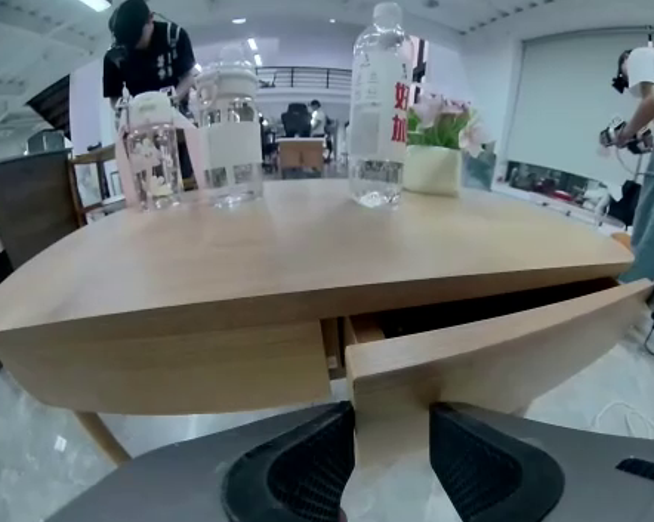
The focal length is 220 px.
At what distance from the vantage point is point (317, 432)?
60 mm

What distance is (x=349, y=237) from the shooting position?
0.470 feet

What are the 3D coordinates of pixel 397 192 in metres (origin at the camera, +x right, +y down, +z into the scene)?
(0.076, -0.078, 0.241)

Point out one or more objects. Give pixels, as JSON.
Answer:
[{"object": "water bottle", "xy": [382, 108]}]

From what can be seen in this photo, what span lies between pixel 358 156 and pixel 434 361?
217mm

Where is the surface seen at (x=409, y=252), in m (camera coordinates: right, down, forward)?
(0.045, -0.006, 0.119)

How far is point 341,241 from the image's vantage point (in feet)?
0.45

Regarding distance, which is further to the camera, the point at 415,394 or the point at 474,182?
the point at 474,182

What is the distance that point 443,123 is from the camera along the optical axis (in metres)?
0.30

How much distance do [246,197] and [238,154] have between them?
5.2 cm

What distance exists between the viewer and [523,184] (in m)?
2.13

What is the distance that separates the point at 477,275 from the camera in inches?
3.64

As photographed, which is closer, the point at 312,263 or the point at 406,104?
the point at 312,263

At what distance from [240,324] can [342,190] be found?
0.29 meters

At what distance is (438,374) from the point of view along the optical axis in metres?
0.07

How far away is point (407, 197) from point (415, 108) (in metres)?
0.16

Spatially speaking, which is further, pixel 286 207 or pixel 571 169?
pixel 571 169

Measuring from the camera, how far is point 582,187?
1.39m
